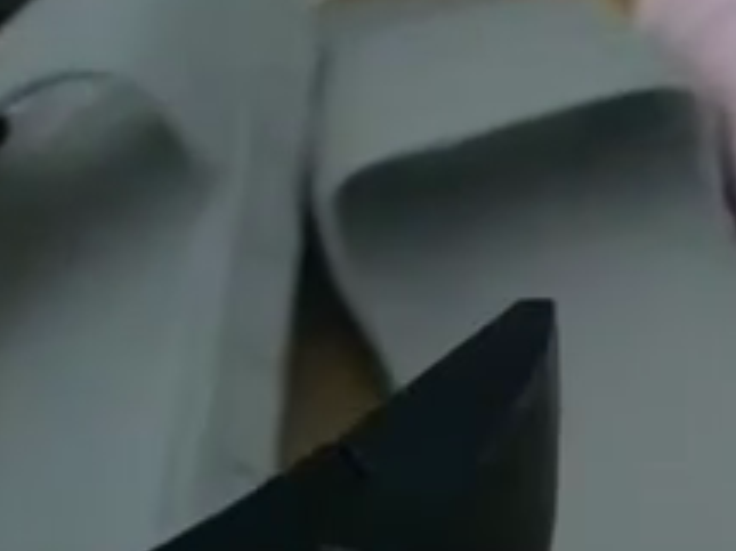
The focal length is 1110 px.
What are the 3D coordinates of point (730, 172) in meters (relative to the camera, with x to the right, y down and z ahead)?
(0.089, -0.025, 0.265)

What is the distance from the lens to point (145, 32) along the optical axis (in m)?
0.255

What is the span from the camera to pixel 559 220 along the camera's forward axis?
10.52 inches

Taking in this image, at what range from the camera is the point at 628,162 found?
27.0 centimetres

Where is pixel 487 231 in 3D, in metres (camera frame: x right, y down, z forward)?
(0.028, -0.010, 0.265)

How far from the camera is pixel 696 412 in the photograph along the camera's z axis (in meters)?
0.241

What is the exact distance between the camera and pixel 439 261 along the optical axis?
26.3 centimetres

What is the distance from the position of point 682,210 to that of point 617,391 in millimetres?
51

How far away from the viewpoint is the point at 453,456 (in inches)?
3.03

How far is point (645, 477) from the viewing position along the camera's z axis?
0.236m

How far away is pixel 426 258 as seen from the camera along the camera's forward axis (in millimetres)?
263

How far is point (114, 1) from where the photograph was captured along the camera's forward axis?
263 millimetres

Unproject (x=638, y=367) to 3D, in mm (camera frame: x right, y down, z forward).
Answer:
(61, 22, 250)
